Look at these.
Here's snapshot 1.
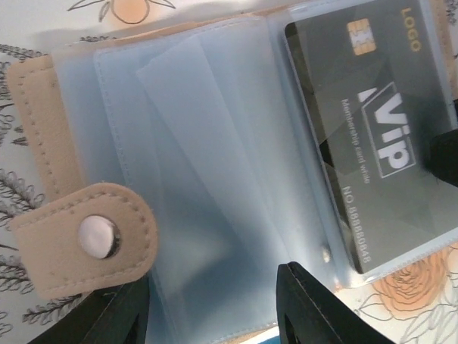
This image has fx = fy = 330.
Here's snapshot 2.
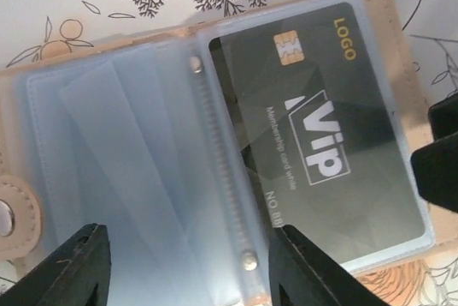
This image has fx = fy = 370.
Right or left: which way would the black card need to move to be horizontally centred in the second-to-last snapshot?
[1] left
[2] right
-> 1
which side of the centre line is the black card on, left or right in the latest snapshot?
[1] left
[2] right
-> 2
